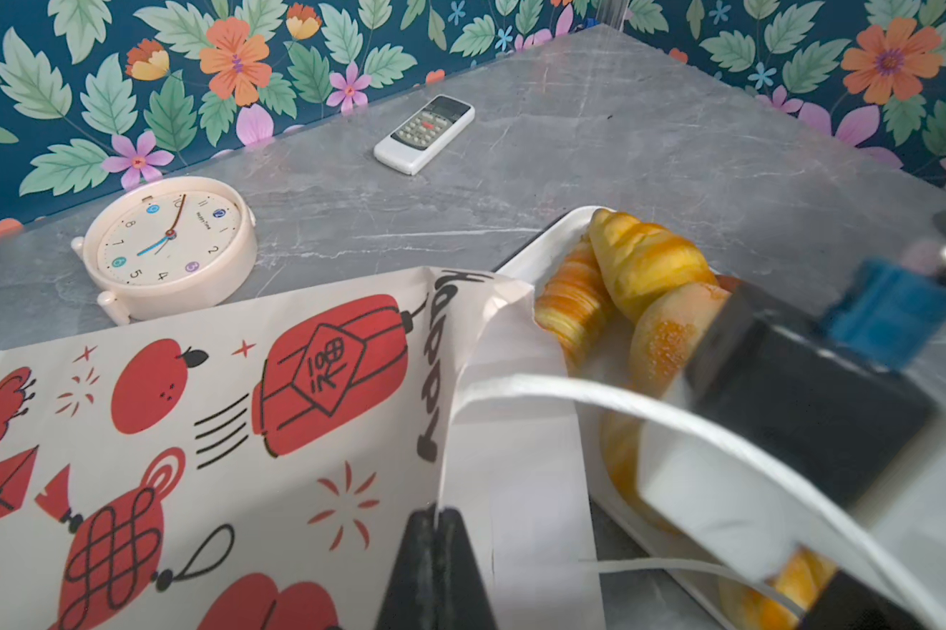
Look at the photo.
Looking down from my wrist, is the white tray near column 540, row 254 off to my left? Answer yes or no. no
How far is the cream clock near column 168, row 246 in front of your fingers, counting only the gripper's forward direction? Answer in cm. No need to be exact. The cream clock near column 168, row 246: 29cm.
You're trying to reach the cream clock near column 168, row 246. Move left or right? Left, I think.
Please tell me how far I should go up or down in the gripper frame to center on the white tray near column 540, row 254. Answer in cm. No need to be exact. It's 9cm down in the gripper's frame.
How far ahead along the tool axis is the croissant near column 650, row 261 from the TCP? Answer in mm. Something like 225mm.
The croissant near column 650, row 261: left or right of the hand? Hmm, right.
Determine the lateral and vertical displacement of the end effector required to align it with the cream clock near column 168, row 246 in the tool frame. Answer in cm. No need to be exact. You'd move 21cm left and 7cm down.
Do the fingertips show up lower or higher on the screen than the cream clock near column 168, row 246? In the image, the fingertips appear lower than the cream clock near column 168, row 246.
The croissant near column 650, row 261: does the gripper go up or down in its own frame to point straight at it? Shift down.
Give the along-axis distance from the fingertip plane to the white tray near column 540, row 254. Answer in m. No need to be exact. Looks like 0.32m.
